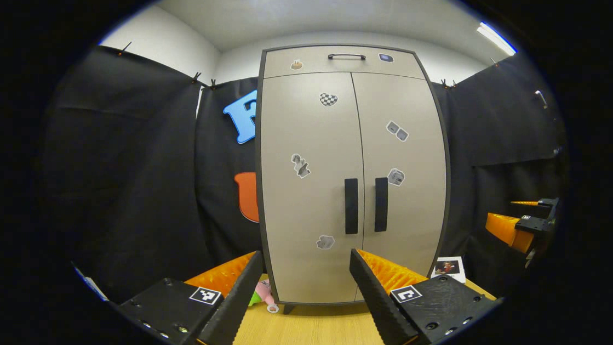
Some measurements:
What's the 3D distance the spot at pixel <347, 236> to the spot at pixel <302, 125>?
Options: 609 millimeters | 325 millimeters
325 millimeters
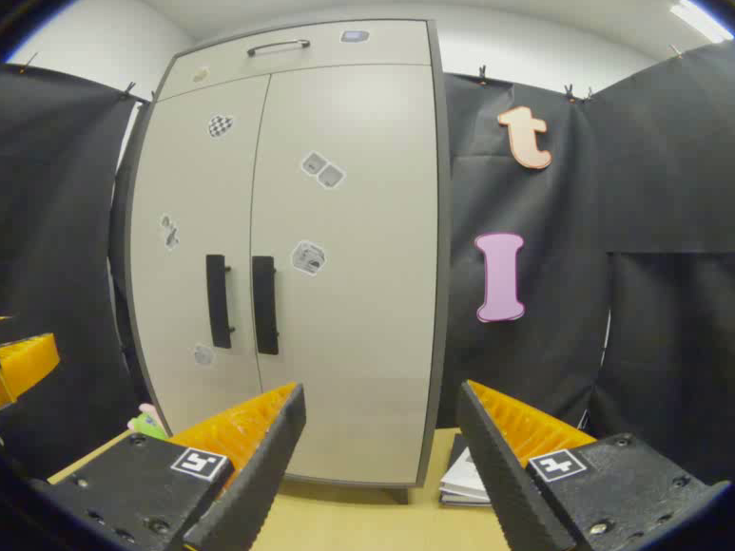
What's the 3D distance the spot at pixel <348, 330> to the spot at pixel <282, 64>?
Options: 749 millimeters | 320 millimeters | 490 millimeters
490 millimeters
